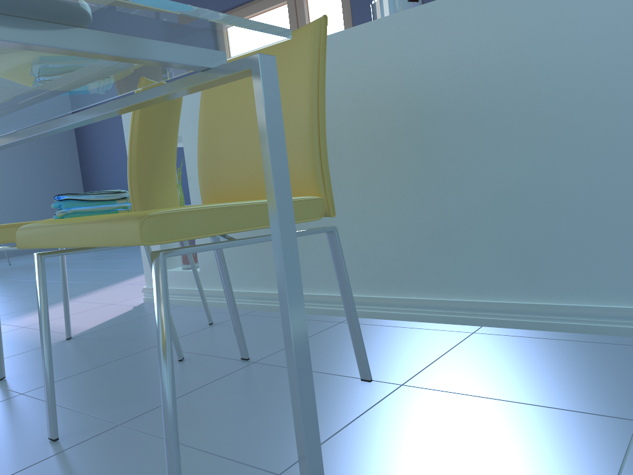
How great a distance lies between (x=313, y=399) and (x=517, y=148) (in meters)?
0.83

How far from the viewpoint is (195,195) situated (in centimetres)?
195

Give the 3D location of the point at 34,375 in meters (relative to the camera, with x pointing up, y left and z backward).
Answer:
(-0.34, 0.70, -1.37)

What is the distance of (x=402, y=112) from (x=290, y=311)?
882 millimetres

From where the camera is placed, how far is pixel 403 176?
4.73 ft

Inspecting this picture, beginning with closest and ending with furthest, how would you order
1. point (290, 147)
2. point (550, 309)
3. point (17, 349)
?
point (290, 147)
point (550, 309)
point (17, 349)

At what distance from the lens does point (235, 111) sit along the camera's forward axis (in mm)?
1137

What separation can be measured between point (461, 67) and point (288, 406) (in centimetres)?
87

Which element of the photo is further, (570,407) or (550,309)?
(550,309)

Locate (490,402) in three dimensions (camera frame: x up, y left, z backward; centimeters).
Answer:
(-28, -29, -92)

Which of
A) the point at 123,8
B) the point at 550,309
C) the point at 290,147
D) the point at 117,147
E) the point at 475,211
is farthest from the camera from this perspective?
the point at 117,147

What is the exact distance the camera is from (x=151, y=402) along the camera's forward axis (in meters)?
1.09

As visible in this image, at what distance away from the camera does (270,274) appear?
70.3 inches

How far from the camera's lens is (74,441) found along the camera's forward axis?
95 cm

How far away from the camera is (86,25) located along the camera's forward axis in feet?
1.83

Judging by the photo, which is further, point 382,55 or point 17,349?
point 17,349

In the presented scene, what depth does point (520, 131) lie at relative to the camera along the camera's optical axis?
1.25 m

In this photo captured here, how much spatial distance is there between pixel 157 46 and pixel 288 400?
66cm

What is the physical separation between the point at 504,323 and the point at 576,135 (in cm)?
46

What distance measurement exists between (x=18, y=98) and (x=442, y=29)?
0.94m

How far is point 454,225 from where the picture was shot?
1.37 meters

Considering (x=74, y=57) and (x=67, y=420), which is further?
(x=67, y=420)

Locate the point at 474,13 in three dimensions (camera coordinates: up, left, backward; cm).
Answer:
(52, -37, -127)
